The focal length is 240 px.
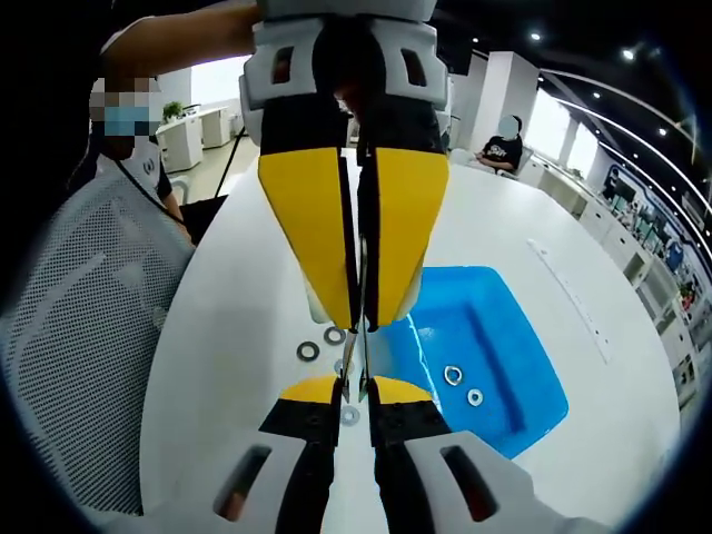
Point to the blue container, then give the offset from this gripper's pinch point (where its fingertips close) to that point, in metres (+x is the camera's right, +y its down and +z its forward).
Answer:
[495,327], offset (0.133, -0.006, 0.075)

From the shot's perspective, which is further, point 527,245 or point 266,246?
point 527,245

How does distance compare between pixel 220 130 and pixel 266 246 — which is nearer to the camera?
pixel 266 246

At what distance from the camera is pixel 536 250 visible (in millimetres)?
366

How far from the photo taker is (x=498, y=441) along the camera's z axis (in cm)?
12.8

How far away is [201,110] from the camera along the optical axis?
282.3cm

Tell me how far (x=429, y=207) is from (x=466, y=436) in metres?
0.069

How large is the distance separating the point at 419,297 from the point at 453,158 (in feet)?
7.052

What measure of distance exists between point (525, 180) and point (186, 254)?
3.304m

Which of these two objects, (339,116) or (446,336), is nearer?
(339,116)

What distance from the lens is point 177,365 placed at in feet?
0.486

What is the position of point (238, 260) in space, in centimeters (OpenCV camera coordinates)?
(-14.0, -1.3, 25.1)

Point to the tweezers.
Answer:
(347,356)

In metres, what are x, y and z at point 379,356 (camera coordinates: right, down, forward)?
(0.019, 0.072, 0.190)

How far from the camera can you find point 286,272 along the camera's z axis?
0.248 m

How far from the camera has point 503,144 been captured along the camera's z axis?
1692mm

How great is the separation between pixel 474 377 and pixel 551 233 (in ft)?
1.724

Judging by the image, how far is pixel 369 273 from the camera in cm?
6.3

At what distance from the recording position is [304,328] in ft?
0.658
